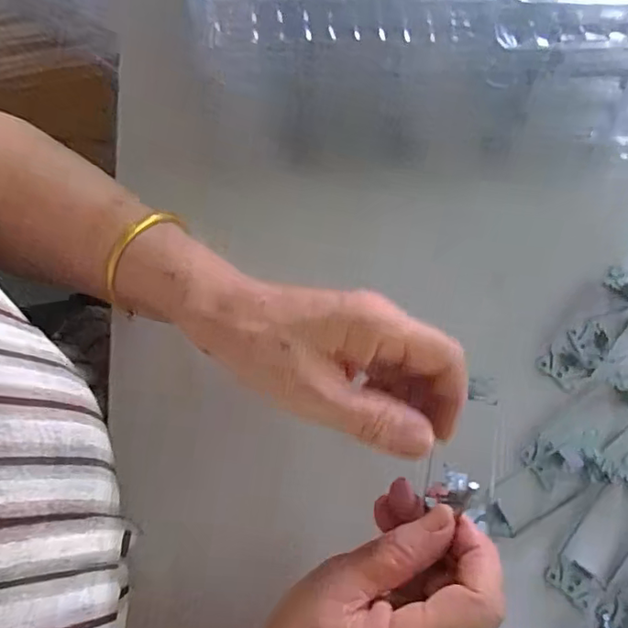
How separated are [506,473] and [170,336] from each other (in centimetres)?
24.5

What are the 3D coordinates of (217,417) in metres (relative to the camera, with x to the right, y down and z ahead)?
(-0.066, 0.073, 0.380)

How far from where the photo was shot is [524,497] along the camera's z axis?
33.5cm

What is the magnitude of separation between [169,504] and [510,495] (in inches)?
8.81

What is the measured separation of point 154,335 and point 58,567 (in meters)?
0.175

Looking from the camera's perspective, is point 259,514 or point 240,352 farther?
point 259,514

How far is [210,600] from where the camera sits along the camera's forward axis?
0.331m

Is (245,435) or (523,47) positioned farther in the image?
(245,435)

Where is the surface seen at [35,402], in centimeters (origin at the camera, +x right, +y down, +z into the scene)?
(-11.5, 3.8, 23.7)

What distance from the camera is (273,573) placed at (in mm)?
344

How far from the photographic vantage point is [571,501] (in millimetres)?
334

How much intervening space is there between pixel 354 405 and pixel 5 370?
146 mm

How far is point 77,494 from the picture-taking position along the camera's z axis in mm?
240

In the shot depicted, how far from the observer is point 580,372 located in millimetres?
363

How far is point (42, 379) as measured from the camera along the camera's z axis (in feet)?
0.810

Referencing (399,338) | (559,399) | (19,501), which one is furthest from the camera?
(559,399)

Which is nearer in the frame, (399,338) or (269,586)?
(399,338)

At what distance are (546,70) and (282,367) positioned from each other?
0.254 m

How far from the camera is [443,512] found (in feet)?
0.834

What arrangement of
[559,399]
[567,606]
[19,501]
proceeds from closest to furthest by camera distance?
1. [19,501]
2. [567,606]
3. [559,399]

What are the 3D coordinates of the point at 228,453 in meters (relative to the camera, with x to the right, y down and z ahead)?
(-0.058, 0.098, 0.375)

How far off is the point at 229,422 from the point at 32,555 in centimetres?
17.1

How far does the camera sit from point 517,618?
1.017 ft
